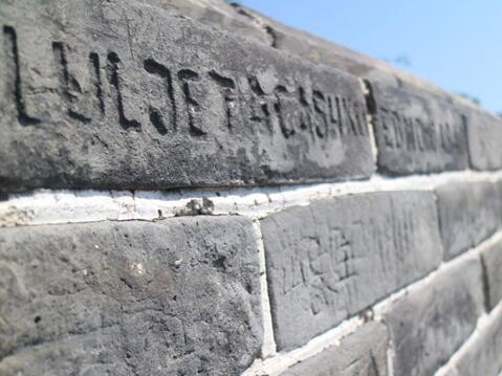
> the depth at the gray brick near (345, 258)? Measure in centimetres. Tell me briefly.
Measured from the camera, the gray brick near (345, 258) is 102.4 cm away.
